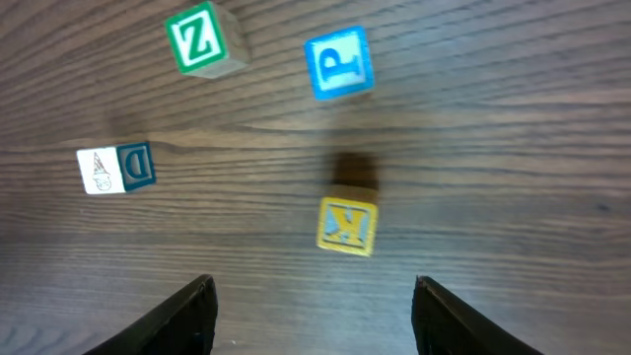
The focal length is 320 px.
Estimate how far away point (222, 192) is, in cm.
21.7
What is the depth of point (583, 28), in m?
0.153
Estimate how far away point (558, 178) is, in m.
0.169
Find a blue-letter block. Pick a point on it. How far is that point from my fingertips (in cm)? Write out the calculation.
Where the fingertips would meet: pixel (311, 293), depth ≈ 9.5 cm
Blue-letter block: pixel (336, 50), depth ≈ 15.3 cm
Forward = object depth - fingertip depth = 15.3 - 9.5 = 5.8 cm
Right of the fingertips ≈ 1.2 cm
Down from the fingertips ≈ -9.5 cm
Straight-line distance = √(forward² + right² + down²) = √(5.8² + 1.2² + (-9.5)²) = 11.2 cm
